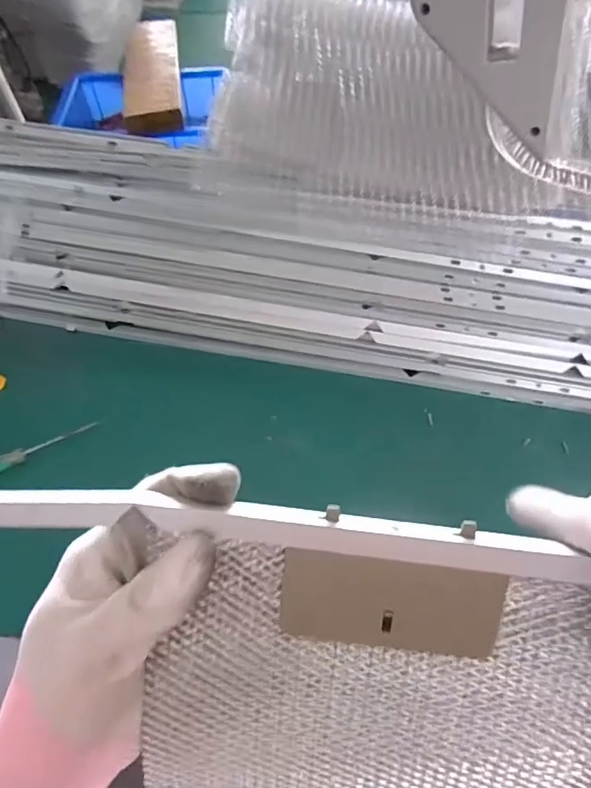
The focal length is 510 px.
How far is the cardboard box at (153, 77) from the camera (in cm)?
73.2
